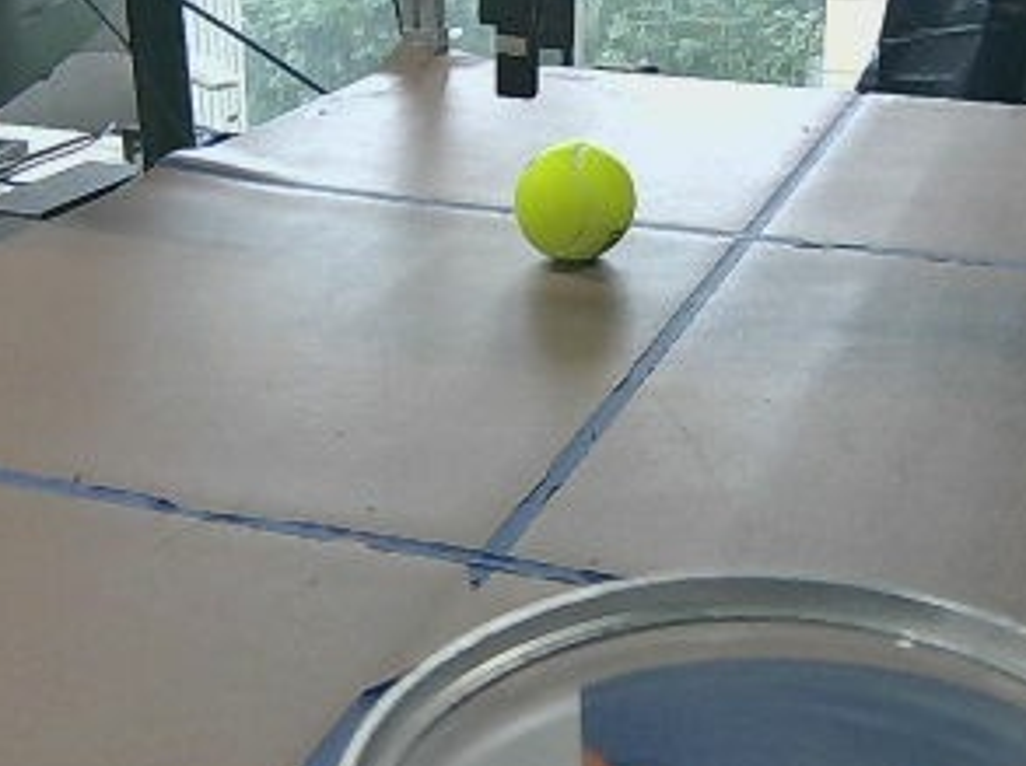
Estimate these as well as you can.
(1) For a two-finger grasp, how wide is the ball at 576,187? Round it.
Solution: 7 cm.
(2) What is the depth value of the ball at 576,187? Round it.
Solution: 89 cm.
